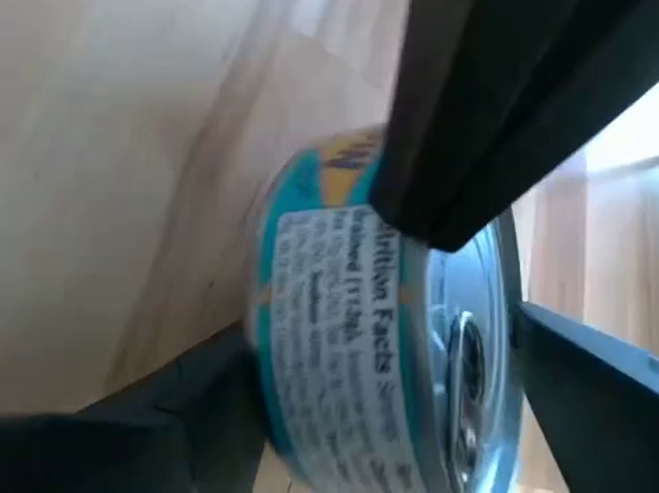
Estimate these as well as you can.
Distance from the end of the fingers to the can seen at (367, 339), please. (Unit: centimeters)
4.1 cm
